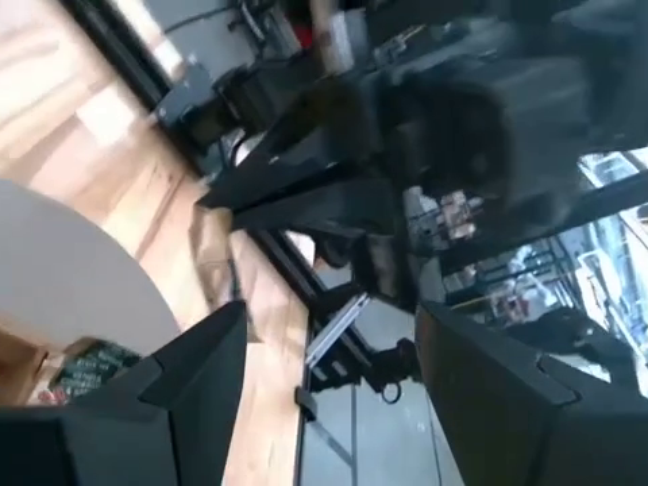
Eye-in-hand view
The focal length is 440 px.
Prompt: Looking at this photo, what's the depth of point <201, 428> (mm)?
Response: 70mm

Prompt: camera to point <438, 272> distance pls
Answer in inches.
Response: 8.9in

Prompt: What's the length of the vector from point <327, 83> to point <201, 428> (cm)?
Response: 15.2cm

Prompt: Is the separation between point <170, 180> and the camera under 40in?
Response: Yes

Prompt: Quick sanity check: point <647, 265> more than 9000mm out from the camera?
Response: No

